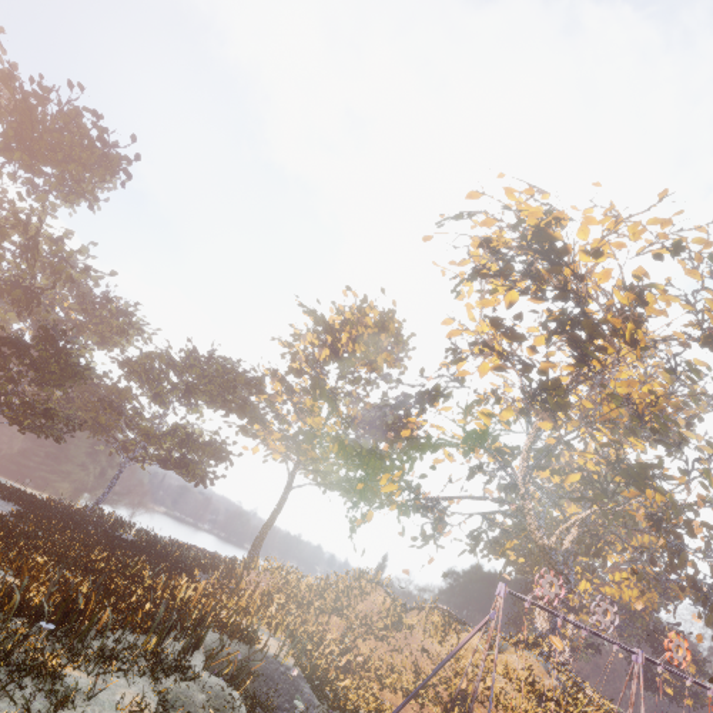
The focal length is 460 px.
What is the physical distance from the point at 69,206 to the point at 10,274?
10510mm

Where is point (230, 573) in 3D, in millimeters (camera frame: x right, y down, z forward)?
(-7684, 13438, 27534)

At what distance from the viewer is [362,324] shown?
49675mm

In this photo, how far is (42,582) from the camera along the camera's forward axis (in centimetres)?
1176

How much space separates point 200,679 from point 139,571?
750 cm

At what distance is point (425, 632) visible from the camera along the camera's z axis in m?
26.3

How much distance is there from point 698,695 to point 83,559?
6193cm

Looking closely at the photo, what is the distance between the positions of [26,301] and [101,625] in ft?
97.5

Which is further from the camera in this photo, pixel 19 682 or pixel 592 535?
pixel 592 535

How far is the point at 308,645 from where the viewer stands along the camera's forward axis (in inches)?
801

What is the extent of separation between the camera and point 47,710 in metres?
6.51

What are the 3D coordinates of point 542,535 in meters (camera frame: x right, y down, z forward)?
(11.72, 11.32, 27.65)

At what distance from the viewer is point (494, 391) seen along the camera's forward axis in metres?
26.6

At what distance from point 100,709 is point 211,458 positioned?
137 feet

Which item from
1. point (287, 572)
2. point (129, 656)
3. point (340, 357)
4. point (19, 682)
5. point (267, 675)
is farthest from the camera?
point (340, 357)

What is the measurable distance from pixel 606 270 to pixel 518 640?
947 inches

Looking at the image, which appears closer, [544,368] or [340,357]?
[544,368]

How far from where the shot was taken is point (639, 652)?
15.2 m

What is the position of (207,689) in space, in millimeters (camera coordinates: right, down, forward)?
(-3499, 7897, 10462)

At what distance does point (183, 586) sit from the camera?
17882mm

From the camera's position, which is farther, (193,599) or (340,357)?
(340,357)

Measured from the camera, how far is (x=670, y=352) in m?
29.3

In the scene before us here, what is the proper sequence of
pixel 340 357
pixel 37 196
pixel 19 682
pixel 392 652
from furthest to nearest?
pixel 340 357
pixel 37 196
pixel 392 652
pixel 19 682
